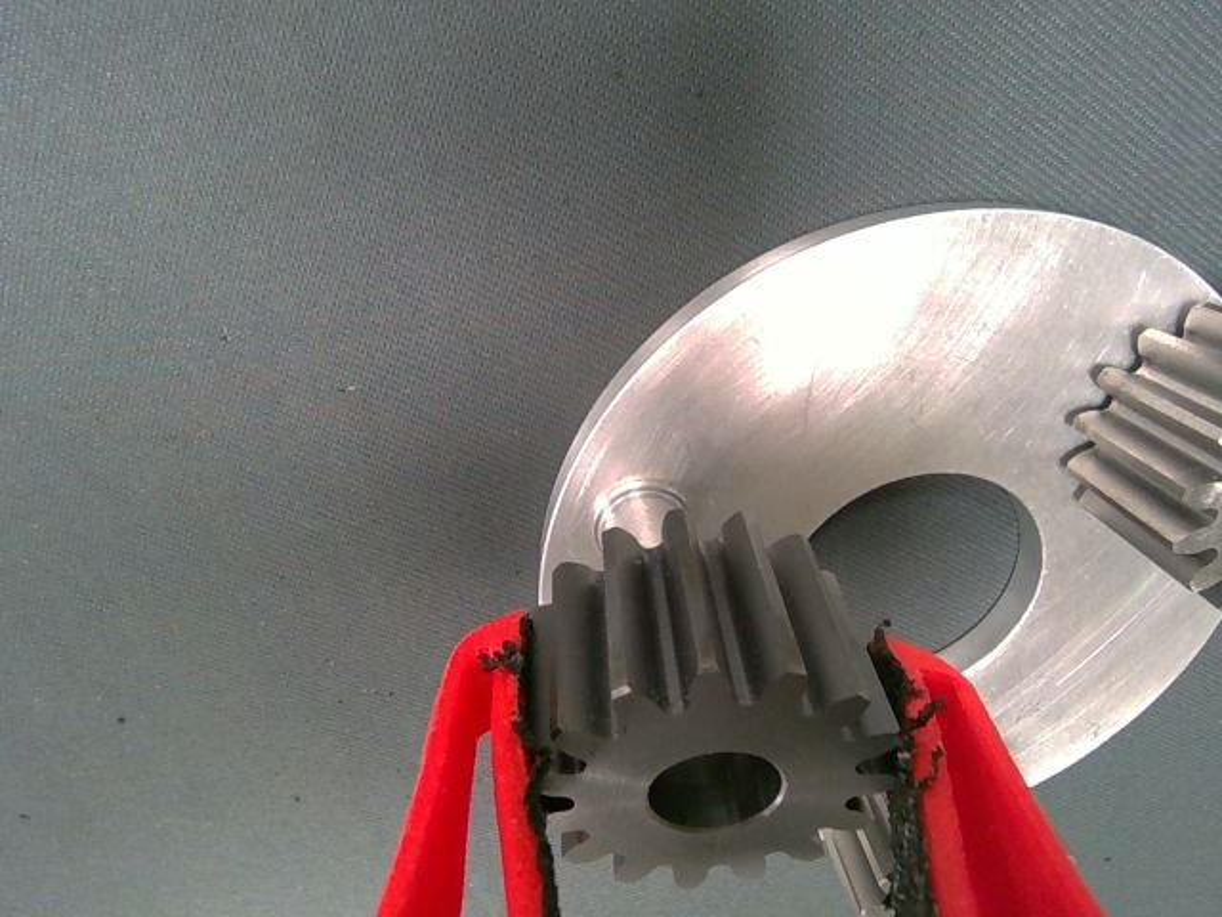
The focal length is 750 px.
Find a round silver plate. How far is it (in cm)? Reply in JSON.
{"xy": [888, 348], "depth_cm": 11.8}
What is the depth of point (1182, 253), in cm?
12.7
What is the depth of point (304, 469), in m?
0.129
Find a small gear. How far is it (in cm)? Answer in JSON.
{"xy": [711, 705], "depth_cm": 7.4}
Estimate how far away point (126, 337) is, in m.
0.116
